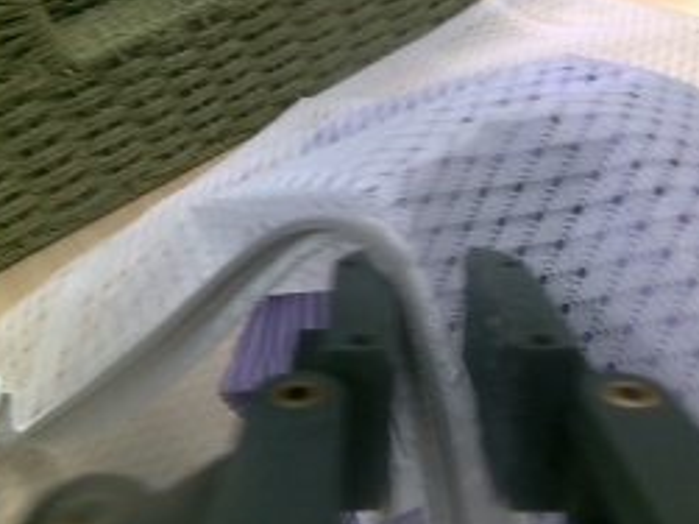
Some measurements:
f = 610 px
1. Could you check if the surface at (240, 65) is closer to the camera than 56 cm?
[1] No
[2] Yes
[2]
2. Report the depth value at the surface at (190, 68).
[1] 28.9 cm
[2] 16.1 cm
[1]
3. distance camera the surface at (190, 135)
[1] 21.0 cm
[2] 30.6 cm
[2]
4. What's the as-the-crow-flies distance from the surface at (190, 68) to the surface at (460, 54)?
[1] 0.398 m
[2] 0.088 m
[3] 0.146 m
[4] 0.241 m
[3]
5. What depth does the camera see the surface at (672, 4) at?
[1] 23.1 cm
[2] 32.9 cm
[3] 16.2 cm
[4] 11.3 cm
[2]
